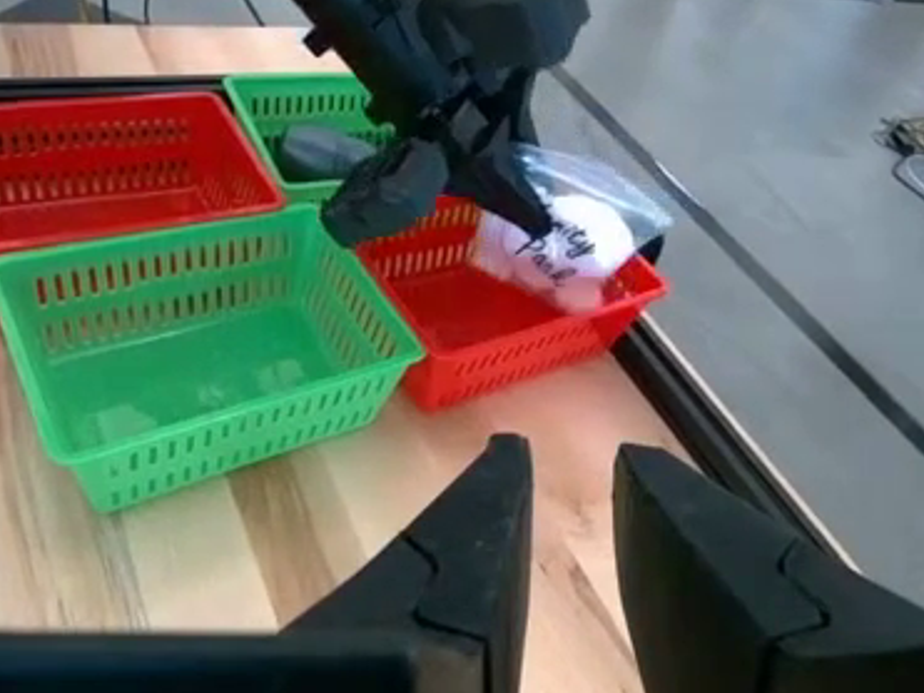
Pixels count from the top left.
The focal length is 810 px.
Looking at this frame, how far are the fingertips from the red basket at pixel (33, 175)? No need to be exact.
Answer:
42 centimetres
